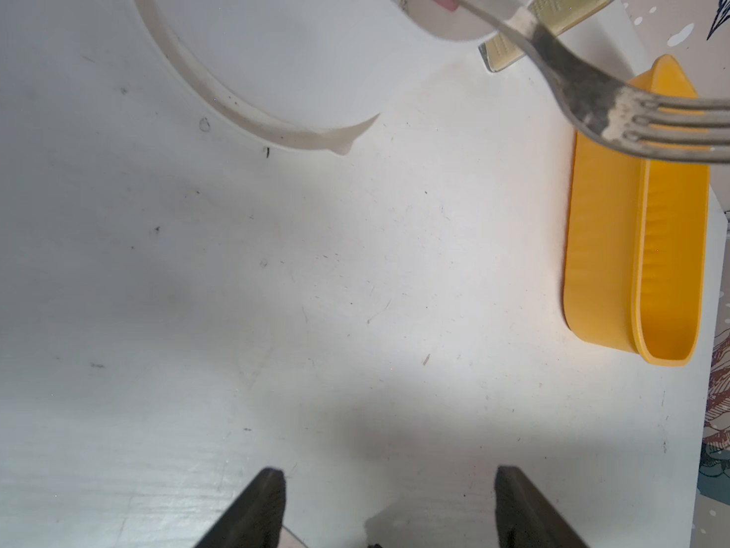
If the gripper moved a little to the right in this view, would it get closer to the fork at (694,122)?
[A] no [B] yes

B

As a diptych made by cutting this image in two, which panel shows the fork at (694,122), left or right?
[A] left [B] right

B

Pulling the storage box at (600,259) to centre it in the picture: is the leading edge its left or right side?
[A] left [B] right

A

